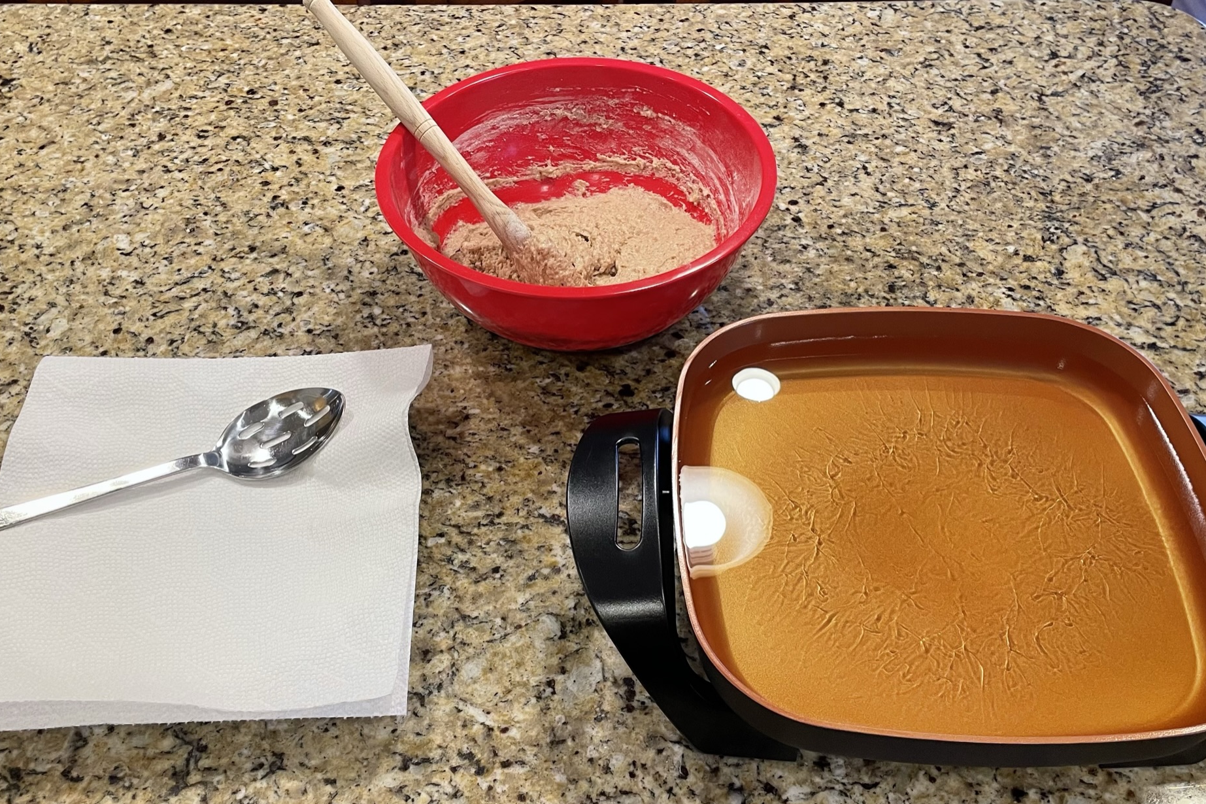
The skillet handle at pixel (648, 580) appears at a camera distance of 48 cm.
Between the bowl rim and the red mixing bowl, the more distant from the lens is the red mixing bowl.
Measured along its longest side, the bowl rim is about 23 cm.
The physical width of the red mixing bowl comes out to 27 cm.
